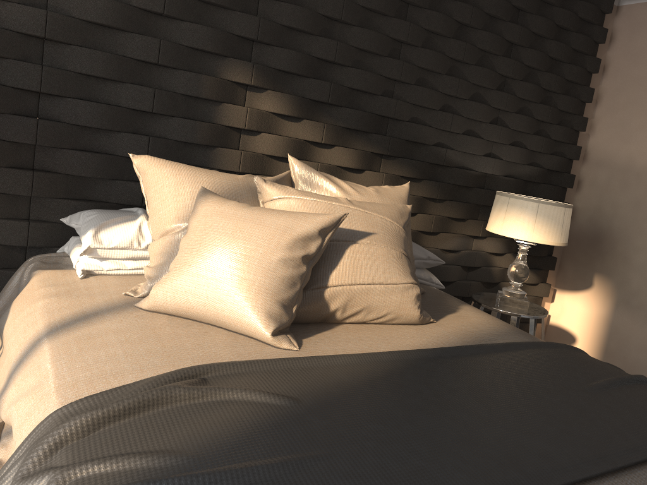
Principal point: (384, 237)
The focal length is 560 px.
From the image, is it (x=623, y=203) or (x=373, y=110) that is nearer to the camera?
(x=373, y=110)

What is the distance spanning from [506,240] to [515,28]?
131 cm

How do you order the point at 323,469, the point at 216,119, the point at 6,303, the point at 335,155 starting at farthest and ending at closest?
1. the point at 335,155
2. the point at 216,119
3. the point at 6,303
4. the point at 323,469

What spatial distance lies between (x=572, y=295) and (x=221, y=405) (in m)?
3.37

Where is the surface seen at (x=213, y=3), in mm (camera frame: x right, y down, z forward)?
(-725, -994, 2365)

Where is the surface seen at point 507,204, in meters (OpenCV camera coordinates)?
(0.67, -0.18, 3.04)

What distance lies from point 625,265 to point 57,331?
10.9ft

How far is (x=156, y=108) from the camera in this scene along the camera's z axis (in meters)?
2.32

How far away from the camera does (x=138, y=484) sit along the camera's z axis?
87 centimetres

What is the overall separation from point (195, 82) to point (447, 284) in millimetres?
1899

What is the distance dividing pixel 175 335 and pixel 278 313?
11.0 inches

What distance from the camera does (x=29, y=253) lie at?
222 centimetres

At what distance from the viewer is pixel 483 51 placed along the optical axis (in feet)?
10.7

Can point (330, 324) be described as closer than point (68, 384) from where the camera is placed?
No

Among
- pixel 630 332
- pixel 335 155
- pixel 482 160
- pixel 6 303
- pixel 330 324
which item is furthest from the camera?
pixel 630 332

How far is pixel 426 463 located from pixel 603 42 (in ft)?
11.5

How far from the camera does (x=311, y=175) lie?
2.24 meters

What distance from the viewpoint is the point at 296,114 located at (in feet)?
8.74

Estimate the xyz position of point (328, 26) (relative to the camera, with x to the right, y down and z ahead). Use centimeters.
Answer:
(-27, -102, 270)

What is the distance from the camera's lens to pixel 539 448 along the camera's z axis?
121 cm

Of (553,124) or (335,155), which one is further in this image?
(553,124)

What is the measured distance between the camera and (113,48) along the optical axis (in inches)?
87.3

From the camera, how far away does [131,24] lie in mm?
2216
